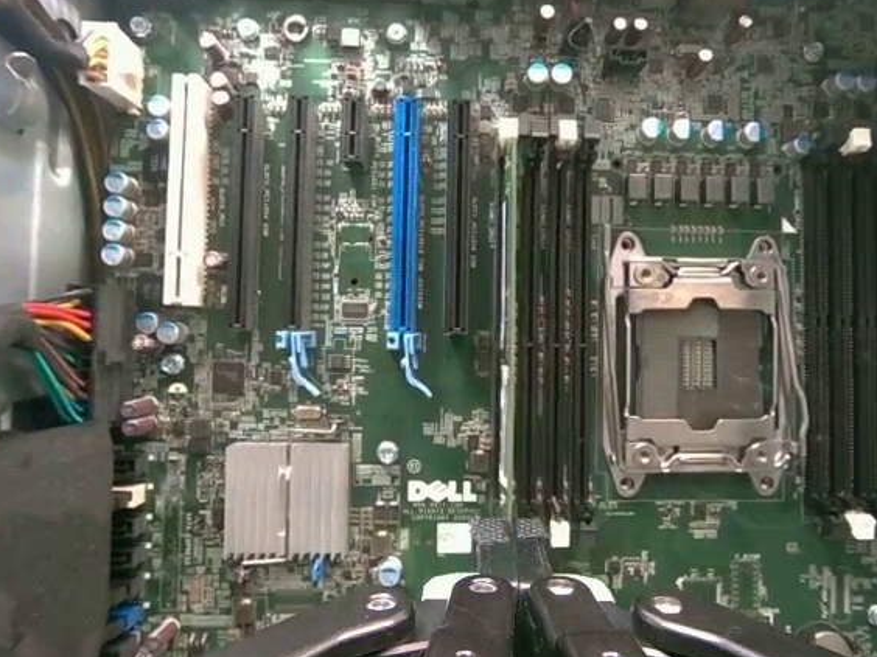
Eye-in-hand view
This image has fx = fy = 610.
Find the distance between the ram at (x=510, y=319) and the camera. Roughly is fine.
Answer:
219 millimetres
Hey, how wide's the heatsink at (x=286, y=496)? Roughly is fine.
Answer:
44 millimetres
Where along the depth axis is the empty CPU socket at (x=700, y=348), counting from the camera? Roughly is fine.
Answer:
242 millimetres
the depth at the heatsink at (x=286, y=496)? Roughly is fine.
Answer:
227 millimetres
